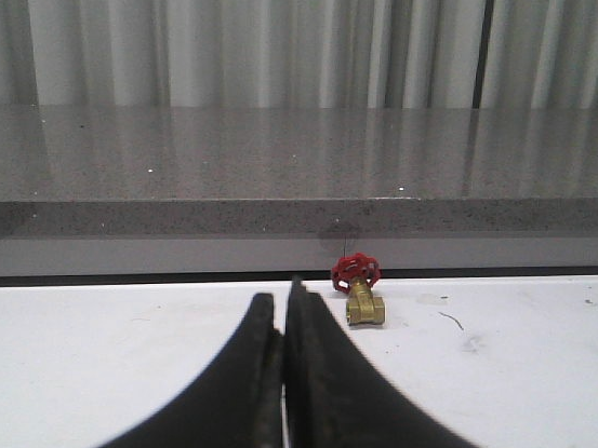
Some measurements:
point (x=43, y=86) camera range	42.6 inches.
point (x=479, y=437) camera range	14.8 inches.
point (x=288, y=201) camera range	22.0 inches.
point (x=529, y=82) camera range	46.8 inches.
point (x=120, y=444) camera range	2.5 inches.
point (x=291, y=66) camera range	44.8 inches.
